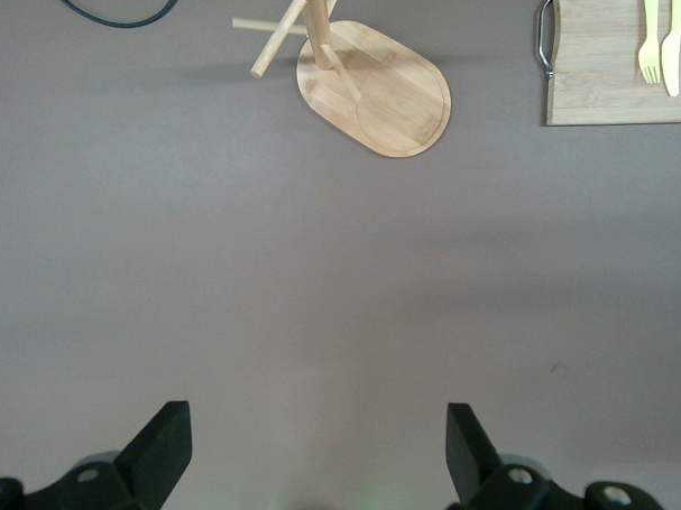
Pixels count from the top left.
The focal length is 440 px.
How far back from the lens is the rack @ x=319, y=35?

45.3 centimetres

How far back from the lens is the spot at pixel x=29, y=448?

68.7 centimetres

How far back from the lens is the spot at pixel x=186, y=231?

63.1 centimetres

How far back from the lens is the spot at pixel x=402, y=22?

58.4 centimetres

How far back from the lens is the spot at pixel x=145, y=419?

67.8 centimetres

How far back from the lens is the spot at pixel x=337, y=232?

62.9 centimetres

